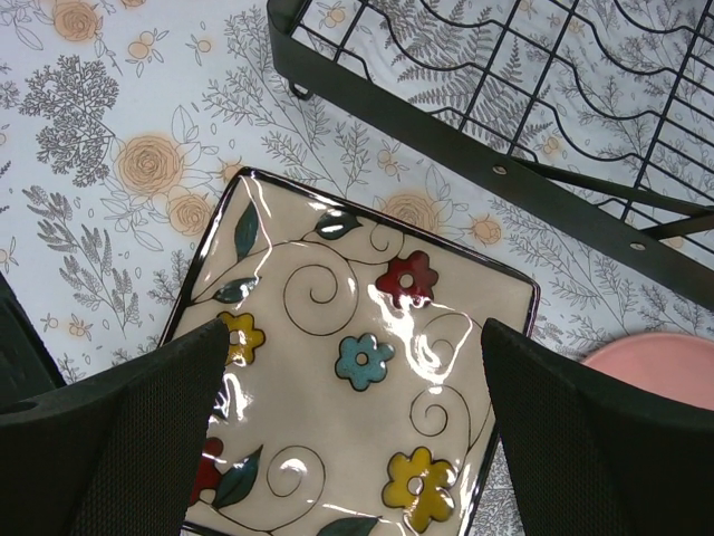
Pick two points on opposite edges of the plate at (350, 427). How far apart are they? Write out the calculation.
Physical span ~ 21.2 cm
Edge pixels: (165, 331), (494, 436)
Apparent span = sqrt((494 - 165)**2 + (436 - 331)**2) = 345 px
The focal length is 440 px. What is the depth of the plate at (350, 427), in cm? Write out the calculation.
Depth = focal length * physical span / apparent span = 440 * 21.2 / 345 = 27.0 cm
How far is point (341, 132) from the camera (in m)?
0.297
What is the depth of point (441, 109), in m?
0.288
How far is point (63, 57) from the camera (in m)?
0.278
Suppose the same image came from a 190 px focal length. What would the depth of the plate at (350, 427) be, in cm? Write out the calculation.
Depth = focal length * physical span / apparent span = 190 * 21.2 / 345 = 11.7 cm
